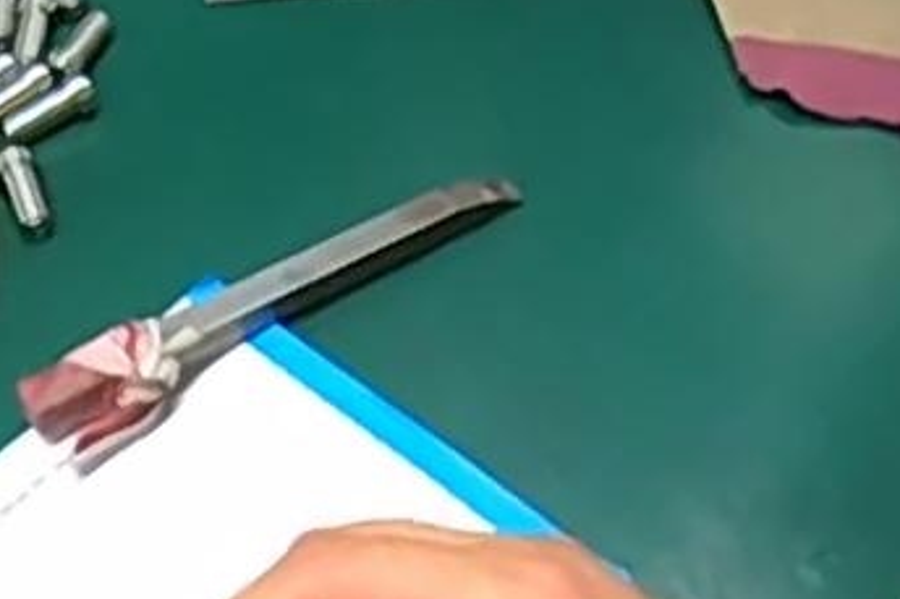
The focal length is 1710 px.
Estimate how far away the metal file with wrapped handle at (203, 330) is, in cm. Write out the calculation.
Endpoints: (48, 444), (494, 181)
Real size ≈ 13.2 cm
Size in the image = sqrt((494 - 48)^2 + (444 - 181)^2) = 518 px
Distance from the camera = focal length * real size / size in the image = 1710 * 13.2 / 518 = 43.6 cm
